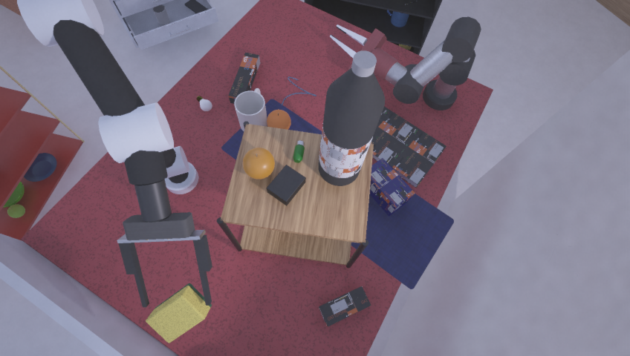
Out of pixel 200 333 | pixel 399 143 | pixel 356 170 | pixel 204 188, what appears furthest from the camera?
pixel 399 143

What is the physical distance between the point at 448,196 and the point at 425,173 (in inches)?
38.94

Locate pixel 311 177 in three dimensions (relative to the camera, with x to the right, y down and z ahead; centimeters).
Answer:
(-0.7, -0.1, 70.9)

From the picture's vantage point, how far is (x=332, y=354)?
79.6cm

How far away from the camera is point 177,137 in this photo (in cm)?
101.5

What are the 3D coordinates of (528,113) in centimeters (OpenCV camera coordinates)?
(132.1, -39.8, 212.4)

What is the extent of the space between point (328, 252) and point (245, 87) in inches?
22.04

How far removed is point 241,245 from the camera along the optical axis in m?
0.88

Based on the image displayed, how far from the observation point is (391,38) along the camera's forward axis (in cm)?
182.0

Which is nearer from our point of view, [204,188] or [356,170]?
[356,170]

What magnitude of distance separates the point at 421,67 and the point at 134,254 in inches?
32.85

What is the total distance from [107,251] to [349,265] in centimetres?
61.3

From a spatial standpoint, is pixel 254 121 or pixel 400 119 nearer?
pixel 254 121

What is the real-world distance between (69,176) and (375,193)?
171.8cm

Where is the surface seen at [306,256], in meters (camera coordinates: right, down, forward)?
(-0.022, 0.202, 0.875)

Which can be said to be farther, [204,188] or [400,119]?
[400,119]

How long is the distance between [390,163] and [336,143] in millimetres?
466

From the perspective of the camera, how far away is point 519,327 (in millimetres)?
669

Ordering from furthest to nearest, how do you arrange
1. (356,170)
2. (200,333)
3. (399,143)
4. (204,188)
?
(399,143) → (204,188) → (200,333) → (356,170)

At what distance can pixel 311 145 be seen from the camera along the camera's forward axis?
74.0cm

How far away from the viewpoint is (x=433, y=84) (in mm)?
1094

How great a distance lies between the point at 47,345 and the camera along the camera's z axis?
1.49 metres

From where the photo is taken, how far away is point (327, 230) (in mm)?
664
